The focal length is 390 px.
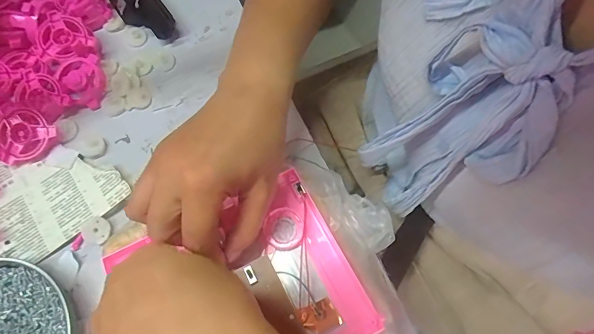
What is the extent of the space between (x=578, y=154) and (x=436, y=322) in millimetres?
224

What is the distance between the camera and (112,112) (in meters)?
0.370

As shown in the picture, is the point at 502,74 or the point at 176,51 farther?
the point at 176,51

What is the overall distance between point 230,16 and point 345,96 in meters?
0.170

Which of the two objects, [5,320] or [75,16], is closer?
[5,320]

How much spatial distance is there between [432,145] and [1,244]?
0.361 metres

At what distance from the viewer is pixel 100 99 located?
376 millimetres

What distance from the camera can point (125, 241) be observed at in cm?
28.9

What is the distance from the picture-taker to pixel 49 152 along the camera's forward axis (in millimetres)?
346

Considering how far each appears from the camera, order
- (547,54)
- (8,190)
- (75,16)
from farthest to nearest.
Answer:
(75,16)
(8,190)
(547,54)

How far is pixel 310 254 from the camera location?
0.973 ft

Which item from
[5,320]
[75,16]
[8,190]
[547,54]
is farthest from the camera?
[75,16]

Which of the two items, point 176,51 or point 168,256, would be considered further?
point 176,51

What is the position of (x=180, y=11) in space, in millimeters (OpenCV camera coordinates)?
(-134, -178, 425)

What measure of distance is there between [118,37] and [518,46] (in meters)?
0.381

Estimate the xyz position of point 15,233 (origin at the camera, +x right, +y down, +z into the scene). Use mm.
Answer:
(-244, 57, 319)

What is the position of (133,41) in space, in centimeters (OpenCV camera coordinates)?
(-18.1, -13.8, 40.7)

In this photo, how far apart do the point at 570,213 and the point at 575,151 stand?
0.032m

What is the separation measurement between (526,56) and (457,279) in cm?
24.1

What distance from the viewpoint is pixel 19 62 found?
371 millimetres

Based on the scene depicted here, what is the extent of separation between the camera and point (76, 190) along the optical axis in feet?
1.089

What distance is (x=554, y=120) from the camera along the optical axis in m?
0.215

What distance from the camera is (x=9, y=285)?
0.955ft
